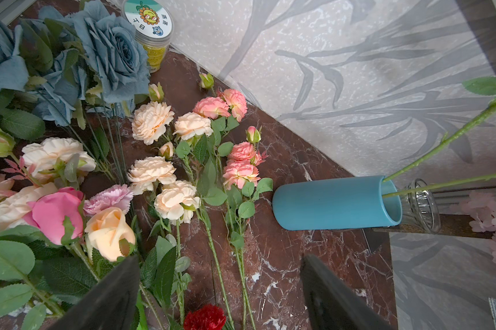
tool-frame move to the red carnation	Left: 1 inch, down: 9 inches, forward: 3 inches.
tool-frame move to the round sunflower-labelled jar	Left: 5 inches, up: 5 inches, forward: 13 inches.
